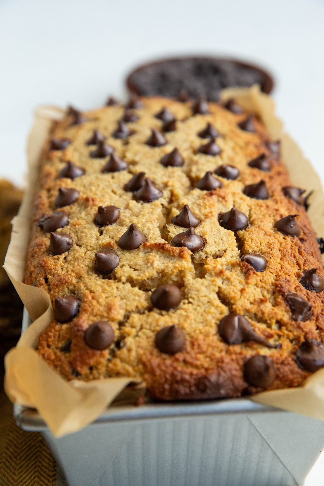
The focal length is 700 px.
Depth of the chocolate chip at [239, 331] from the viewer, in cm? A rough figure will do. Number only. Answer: 22
